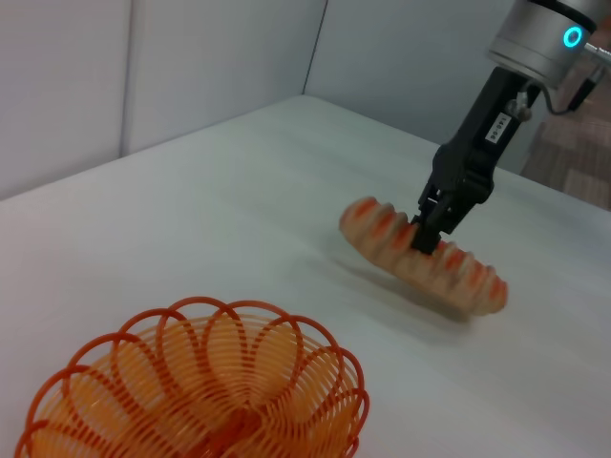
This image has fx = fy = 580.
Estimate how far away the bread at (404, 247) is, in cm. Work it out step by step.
Real size ≈ 13.8 cm
Edges: (345, 212), (503, 307)
Size in pixels = √((503 − 345)² + (307 − 212)²) = 184 px
Distance from the camera = focal length × real size / size in pixels = 580 × 13.8 / 184 = 43.5 cm
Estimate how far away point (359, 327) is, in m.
0.42
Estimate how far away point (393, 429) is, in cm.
34.6
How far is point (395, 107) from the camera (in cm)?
84.3
